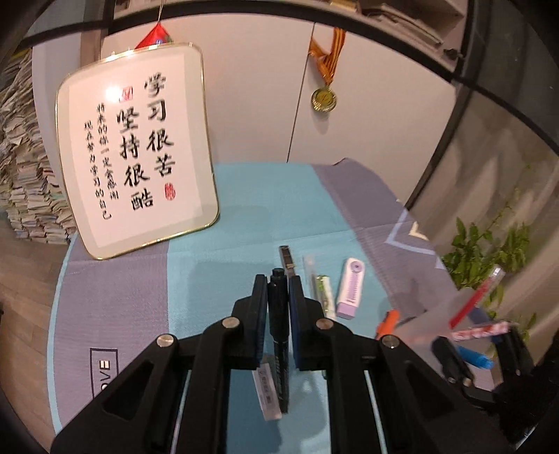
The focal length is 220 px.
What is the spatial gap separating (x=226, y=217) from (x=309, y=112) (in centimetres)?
37.5

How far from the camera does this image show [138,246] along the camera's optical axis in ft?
0.731

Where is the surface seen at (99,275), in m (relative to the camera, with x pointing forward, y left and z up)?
(0.186, 0.221, -0.058)

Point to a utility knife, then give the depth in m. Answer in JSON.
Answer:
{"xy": [287, 258], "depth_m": 0.251}

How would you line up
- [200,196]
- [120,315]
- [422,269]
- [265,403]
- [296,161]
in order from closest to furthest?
[265,403]
[120,315]
[200,196]
[422,269]
[296,161]

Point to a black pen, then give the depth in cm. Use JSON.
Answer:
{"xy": [279, 332], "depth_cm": 11.1}

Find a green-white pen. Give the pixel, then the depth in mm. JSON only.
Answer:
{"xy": [324, 293], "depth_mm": 221}

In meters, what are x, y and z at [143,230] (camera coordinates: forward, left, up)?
(0.221, 0.165, -0.003)

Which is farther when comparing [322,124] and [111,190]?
[322,124]

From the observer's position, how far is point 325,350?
6.6 cm

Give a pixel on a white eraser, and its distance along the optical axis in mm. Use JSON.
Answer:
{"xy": [267, 387], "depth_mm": 146}

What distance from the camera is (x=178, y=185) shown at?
228mm

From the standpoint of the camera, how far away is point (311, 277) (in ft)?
0.788

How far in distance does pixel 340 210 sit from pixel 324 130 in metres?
0.308

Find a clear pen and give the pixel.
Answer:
(309, 265)

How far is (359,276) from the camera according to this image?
23.5 cm

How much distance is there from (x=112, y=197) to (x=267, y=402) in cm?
26.2

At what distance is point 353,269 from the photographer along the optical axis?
0.783 ft

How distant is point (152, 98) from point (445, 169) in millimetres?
923

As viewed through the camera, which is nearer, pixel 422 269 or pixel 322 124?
pixel 422 269

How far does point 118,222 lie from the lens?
201 millimetres

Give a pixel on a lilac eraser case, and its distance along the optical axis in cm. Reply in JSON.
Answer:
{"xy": [351, 289], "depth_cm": 22.2}

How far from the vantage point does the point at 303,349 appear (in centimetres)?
6.6
